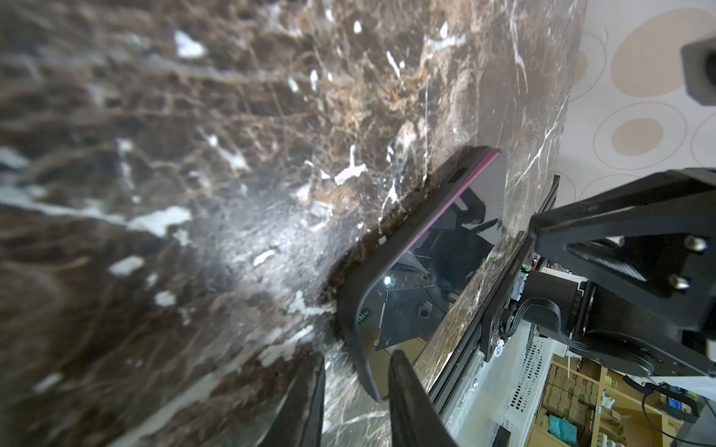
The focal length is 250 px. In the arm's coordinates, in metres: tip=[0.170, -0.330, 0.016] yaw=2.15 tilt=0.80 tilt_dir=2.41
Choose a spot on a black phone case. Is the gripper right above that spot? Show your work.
Black phone case: pixel (387, 248)
Going straight down, the gripper lands at: (331, 350)
Error right in the image ≈ 0.025 m
Error up in the image ≈ 0.038 m
Image right, in the arm's axes = (cos(yaw), sin(yaw)) = (cos(2.15), sin(2.15)) = (-0.547, 0.837)
Image up, in the arm's axes = (-sin(yaw), cos(yaw)) = (-0.837, -0.547)
Move = error right × image right + error up × image up = 0.025 × (-0.547, 0.837) + 0.038 × (-0.837, -0.547) = (-0.045, 0.000) m
Target = tip + move = (0.170, -0.330) + (-0.045, 0.000) = (0.125, -0.330) m
Distance to move = √((-0.045)² + 0.000²) = 0.045 m
Lined up (within 0.02 m)? 0.045 ≥ 0.02, so no
